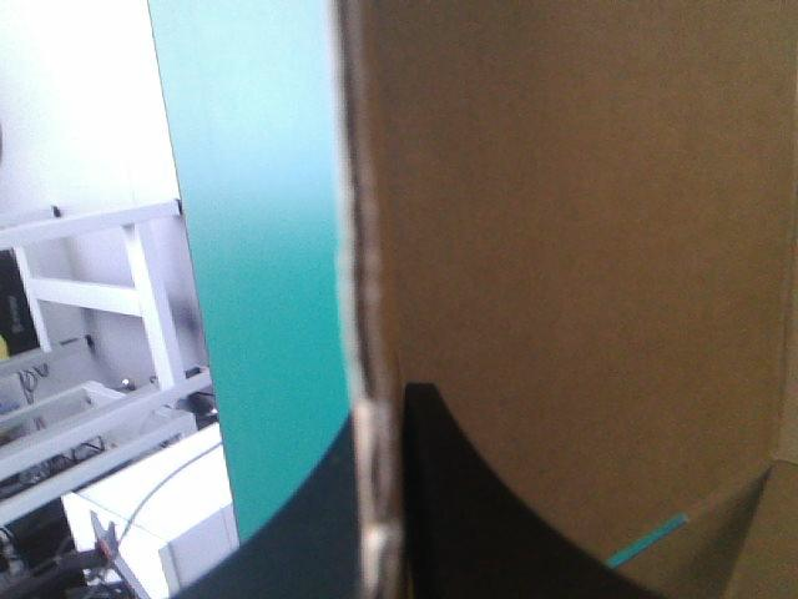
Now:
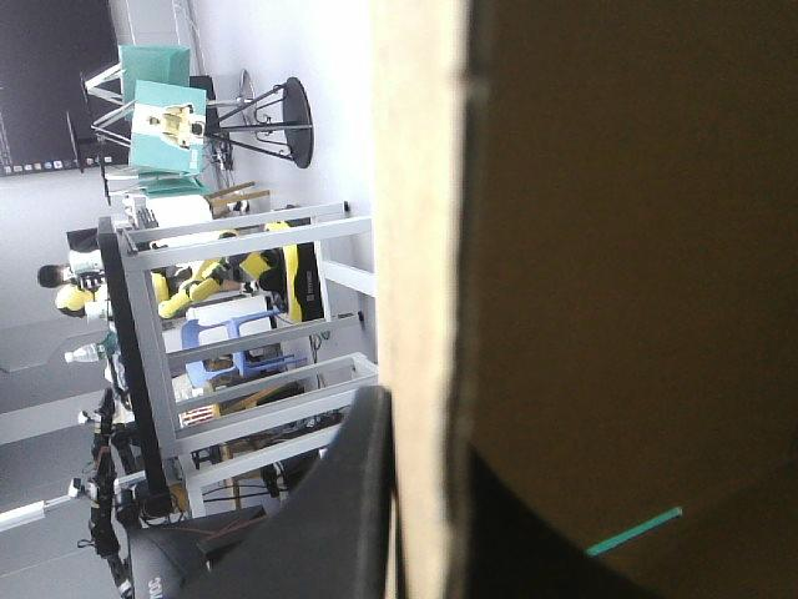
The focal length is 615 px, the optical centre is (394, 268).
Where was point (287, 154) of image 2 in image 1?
out of view
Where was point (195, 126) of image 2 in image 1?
out of view
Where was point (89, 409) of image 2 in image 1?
out of view
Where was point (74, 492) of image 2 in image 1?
out of view
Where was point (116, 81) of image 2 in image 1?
out of view
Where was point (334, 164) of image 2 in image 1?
[49, 148]
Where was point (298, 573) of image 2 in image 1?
on the gripper
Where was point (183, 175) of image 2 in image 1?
out of view
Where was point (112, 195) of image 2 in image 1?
out of view
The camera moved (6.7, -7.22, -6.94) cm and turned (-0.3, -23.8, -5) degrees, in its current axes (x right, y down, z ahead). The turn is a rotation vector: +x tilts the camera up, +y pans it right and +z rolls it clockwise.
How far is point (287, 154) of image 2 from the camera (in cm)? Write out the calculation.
Match in image 1: out of view, so can't triangulate
Estimated depth ≈ 333.8 cm
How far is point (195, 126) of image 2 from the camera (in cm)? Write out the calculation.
Match in image 1: out of view, so can't triangulate
Estimated depth ≈ 286.4 cm
